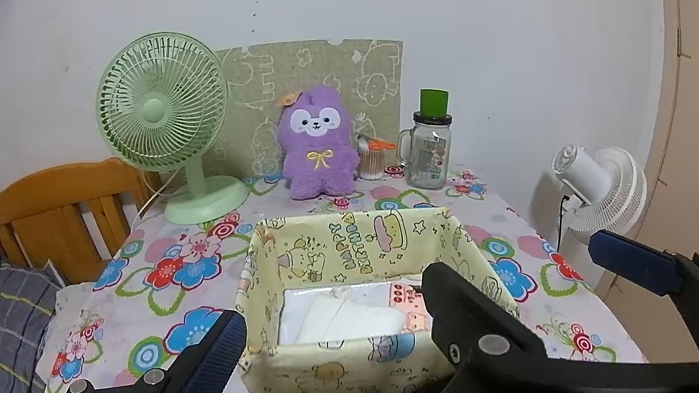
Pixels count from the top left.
| the purple plush toy width across | 0.12 m |
| the yellow cartoon-print fabric basket depth | 0.31 m |
| the green fan camera range | 0.32 m |
| the purple plush toy at pixel (321, 163) to the green fan at pixel (161, 94) dist | 0.29 m |
